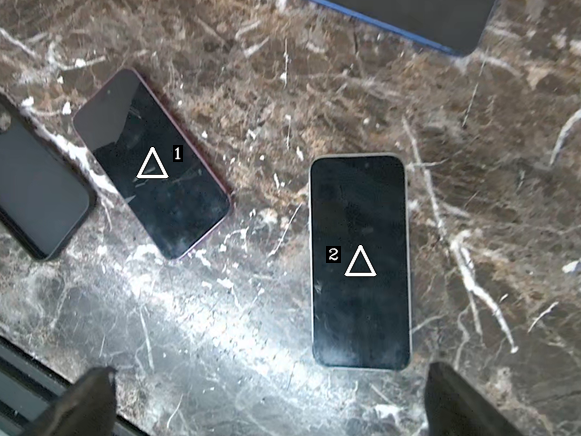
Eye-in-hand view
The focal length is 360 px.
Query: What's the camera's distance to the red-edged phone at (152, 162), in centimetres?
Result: ~29.6 centimeters
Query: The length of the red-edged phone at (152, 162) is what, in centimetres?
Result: ~14.6 centimeters
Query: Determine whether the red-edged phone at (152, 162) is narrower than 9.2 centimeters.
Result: Yes
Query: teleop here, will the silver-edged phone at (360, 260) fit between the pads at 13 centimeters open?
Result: Yes
